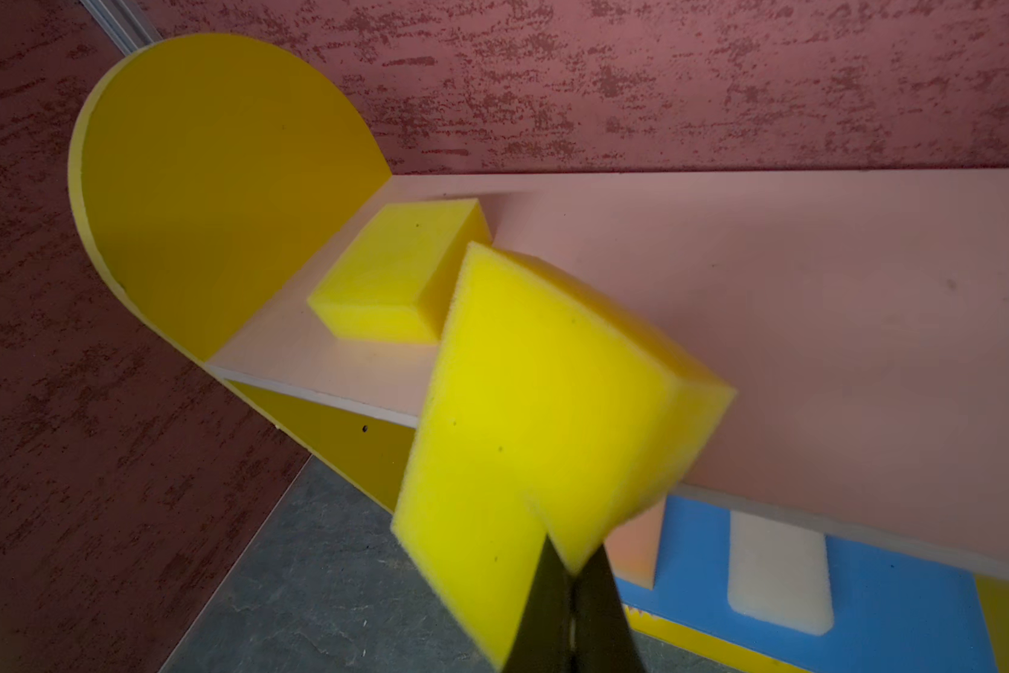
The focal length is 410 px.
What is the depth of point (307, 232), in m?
0.298
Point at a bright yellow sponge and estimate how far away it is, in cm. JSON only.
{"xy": [380, 296], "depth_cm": 20.5}
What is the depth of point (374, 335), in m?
0.224
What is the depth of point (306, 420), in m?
0.311
